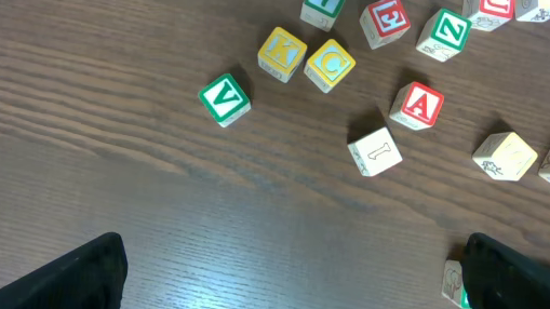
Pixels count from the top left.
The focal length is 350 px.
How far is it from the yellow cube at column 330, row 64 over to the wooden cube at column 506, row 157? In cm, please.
Close to 16.3 cm.
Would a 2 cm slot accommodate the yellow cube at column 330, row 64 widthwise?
No.
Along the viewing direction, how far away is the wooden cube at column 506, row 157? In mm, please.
Looks like 285 mm.
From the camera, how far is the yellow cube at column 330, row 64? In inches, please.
11.1 in.
